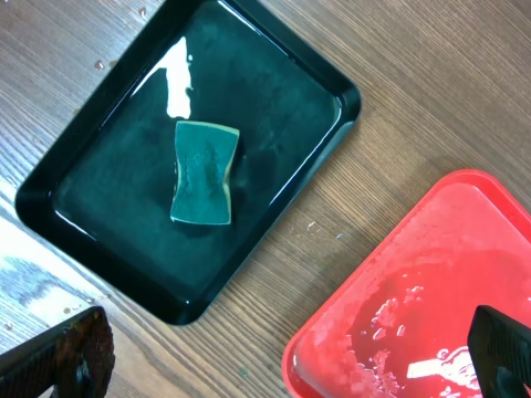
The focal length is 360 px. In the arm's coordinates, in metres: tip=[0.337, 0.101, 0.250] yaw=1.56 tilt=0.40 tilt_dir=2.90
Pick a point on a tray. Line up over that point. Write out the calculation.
Tray: at (216, 66)
Where the gripper would land: (265, 216)
Gap right in the picture ≈ -0.047 m
Gap up in the picture ≈ 0.143 m
Picture right, in the arm's axes = (cos(yaw), sin(yaw)) = (cos(1.56), sin(1.56)) = (0.011, 1.000)
Picture up, in the arm's axes = (-sin(yaw), cos(yaw)) = (-1.000, 0.011)
Move = gap right · picture right + gap up · picture up = -0.047 · (0.011, 1.000) + 0.143 · (-1.000, 0.011) = (-0.144, -0.045) m
Goal = tip + move = (0.337, 0.101) + (-0.144, -0.045) = (0.193, 0.056) m
Length of the move = √((-0.144)² + (-0.045)²) = 0.151 m
Already lined up (within 0.02 m)? 0.151 ≥ 0.02, so no
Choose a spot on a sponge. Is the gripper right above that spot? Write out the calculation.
Sponge: at (206, 139)
Where the gripper would land: (265, 216)
Gap right in the picture ≈ -0.052 m
Gap up in the picture ≈ 0.070 m
Picture right, in the arm's axes = (cos(yaw), sin(yaw)) = (cos(1.56), sin(1.56)) = (0.011, 1.000)
Picture up, in the arm's axes = (-sin(yaw), cos(yaw)) = (-1.000, 0.011)
Move = gap right · picture right + gap up · picture up = -0.052 · (0.011, 1.000) + 0.070 · (-1.000, 0.011) = (-0.071, -0.051) m
Goal = tip + move = (0.337, 0.101) + (-0.071, -0.051) = (0.266, 0.050) m
Length of the move = √((-0.071)² + (-0.051)²) = 0.087 m
Lined up (within 0.02 m)? 0.087 ≥ 0.02, so no
